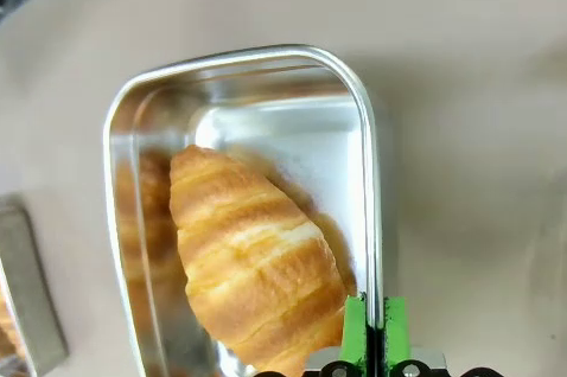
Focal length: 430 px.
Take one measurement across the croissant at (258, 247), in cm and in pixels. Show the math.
Actual size ≈ 6.5 cm
Edge pixels: (190, 305), (301, 212)
Size in pixels = √((301 - 190)² + (305 - 212)²) = 145 px
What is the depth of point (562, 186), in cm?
21.7
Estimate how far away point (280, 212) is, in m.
0.188
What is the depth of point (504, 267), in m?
0.232
